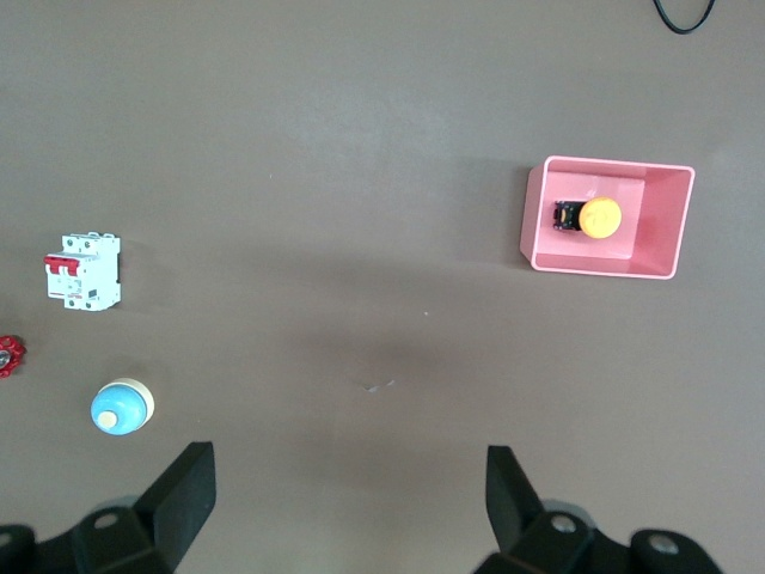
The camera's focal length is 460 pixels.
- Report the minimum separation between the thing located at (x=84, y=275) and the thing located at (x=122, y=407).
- 9.2 centimeters
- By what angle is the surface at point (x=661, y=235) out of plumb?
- 5 deg
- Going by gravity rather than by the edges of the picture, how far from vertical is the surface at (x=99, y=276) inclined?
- 0 deg
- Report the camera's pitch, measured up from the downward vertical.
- 11 deg
